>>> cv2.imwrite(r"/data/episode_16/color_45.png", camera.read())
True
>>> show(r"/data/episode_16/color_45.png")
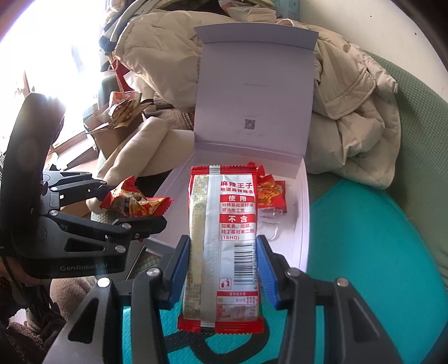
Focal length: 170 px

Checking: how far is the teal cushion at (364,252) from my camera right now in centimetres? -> 21.5 centimeters
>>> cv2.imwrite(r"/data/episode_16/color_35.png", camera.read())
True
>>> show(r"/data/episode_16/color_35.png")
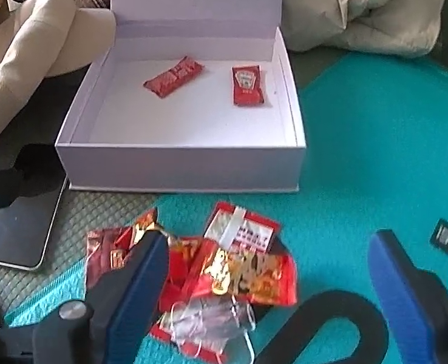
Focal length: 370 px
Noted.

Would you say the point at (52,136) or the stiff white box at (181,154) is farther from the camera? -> the point at (52,136)
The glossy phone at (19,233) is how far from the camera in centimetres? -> 31.2 centimeters
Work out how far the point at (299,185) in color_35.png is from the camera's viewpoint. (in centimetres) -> 35.7 centimeters
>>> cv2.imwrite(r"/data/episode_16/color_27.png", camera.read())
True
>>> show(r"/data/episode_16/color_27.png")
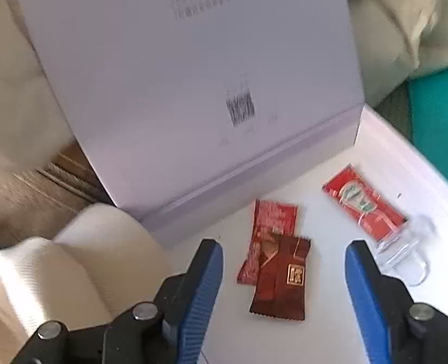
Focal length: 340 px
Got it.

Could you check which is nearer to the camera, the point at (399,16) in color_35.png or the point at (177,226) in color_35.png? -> the point at (177,226) in color_35.png
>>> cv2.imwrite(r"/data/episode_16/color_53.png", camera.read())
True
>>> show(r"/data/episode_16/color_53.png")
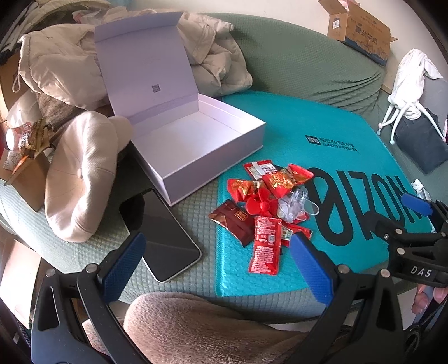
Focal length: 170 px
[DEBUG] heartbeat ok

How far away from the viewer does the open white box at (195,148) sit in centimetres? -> 33.9 centimeters
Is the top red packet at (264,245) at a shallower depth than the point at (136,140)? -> yes
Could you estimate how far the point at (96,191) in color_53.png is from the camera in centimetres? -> 18.9 centimeters
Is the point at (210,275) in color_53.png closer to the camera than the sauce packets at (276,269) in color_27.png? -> yes
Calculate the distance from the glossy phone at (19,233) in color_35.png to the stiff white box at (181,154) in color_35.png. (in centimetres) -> 17.2 centimeters
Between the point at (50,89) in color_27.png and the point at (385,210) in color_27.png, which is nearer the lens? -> the point at (50,89) in color_27.png
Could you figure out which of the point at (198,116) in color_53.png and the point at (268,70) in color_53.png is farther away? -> the point at (268,70) in color_53.png
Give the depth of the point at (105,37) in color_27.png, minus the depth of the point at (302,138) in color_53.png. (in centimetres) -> -19.8 centimeters
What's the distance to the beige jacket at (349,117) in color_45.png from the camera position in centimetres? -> 26.7 centimeters
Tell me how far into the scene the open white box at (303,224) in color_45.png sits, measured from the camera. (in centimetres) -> 21.9 centimeters
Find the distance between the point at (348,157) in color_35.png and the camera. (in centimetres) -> 38.1 centimeters
